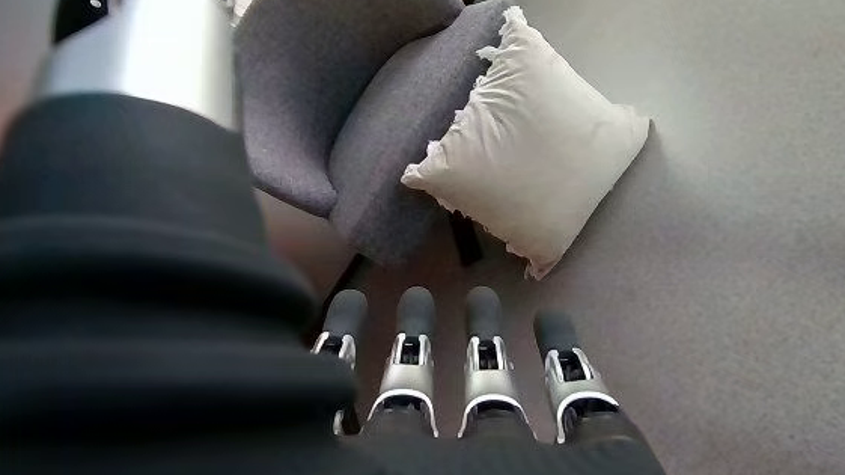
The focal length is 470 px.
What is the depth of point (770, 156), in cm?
86.2
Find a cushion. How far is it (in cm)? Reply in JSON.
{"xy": [538, 147], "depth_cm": 95.6}
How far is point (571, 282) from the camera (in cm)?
104.3
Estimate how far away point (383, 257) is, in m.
1.087
